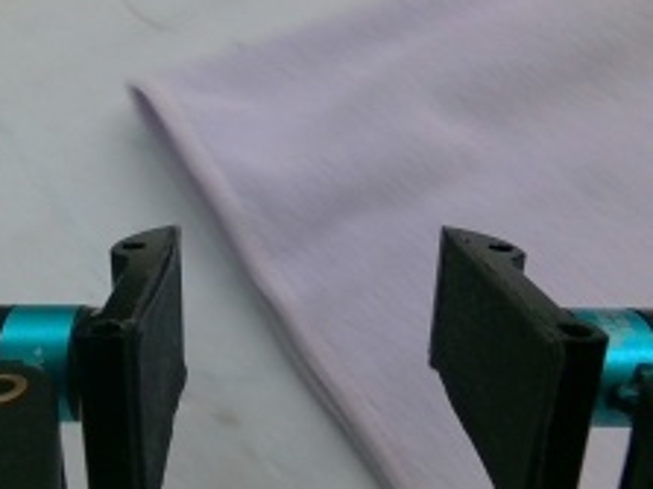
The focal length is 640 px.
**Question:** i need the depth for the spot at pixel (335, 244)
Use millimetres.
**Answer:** Looks like 200 millimetres.

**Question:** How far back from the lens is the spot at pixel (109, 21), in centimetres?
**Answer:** About 24.6 centimetres.

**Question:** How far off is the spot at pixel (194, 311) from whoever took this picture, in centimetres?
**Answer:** Estimated at 18.3 centimetres.

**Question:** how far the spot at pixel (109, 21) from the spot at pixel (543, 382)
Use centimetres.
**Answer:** About 22.8 centimetres apart.

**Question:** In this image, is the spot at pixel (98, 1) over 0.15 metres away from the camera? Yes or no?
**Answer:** Yes.

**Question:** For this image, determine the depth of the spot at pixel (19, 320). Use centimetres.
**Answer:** 7.8 centimetres or so.

